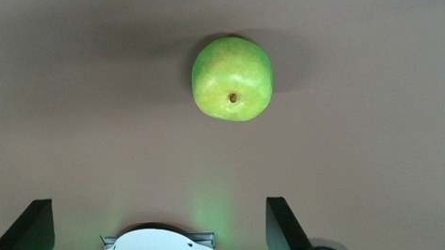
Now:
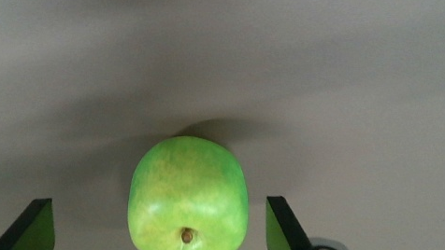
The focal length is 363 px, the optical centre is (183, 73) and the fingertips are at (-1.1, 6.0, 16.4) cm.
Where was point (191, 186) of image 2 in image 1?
[242, 65]
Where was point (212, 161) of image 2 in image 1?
[254, 52]
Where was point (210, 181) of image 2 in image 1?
[254, 63]
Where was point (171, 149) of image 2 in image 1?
[227, 43]
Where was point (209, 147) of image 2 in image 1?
[251, 44]
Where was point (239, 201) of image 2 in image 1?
[270, 78]
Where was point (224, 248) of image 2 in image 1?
[256, 108]
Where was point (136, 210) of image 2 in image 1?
[204, 78]
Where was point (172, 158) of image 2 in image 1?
[228, 47]
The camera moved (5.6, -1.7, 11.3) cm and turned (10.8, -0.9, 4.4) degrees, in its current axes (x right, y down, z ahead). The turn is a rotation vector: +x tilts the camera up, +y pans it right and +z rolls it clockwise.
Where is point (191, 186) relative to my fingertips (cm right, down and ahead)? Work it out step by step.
Match in image 1: (242, 65)
Lens distortion: small
With the camera's turn undone = (242, 65) rotated by (-10.8, 0.9, -4.4) degrees = (251, 129)
Disparity in x = 251 - 191 = 60 px
Pixels from centre = 251 - 183 = 68 px
Depth = (focal length * move right - pixels from centre * move ahead) / disparity = (363 * 5.6 - 68 * 11.3) / 60 = (2032.8 - 768.4) / 60 = 1264.4 / 60 = 21.1 cm
Right of the camera = (x - centre x) * depth / focal length = (191 - 183) * 21.1 / 363 = 0.5 cm
Down from the camera = (y - centre y) * depth / focal length = (186 - 73) * 21.1 / 363 = 6.6 cm
From the fingertips = (right, down, depth) - fingertips = (0.5, 6.6, 21.1) - (-1.1, 6.0, 16.4) = (1.6, 0.6, 4.7) cm
Is that point where the fingertips would close? no
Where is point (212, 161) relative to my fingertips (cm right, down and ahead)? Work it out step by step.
Match in image 1: (254, 52)
Lens distortion: small
With the camera's turn undone = (254, 52) rotated by (-10.8, 0.9, -4.4) degrees = (261, 115)
Disparity in x = 261 - 212 = 49 px
Pixels from centre = 261 - 183 = 78 px
Depth = (focal length * move right - pixels from centre * move ahead) / disparity = (363 * 5.6 - 78 * 11.3) / 49 = (2032.8 - 881.4) / 49 = 1151.4 / 49 = 23.5 cm
Right of the camera = (x - centre x) * depth / focal length = (212 - 183) * 23.5 / 363 = 1.9 cm
Down from the camera = (y - centre y) * depth / focal length = (161 - 73) * 23.5 / 363 = 5.7 cm
From the fingertips = (right, down, depth) - fingertips = (1.9, 5.7, 23.5) - (-1.1, 6.0, 16.4) = (3.0, -0.3, 7.1) cm
Is that point where the fingertips would close? no
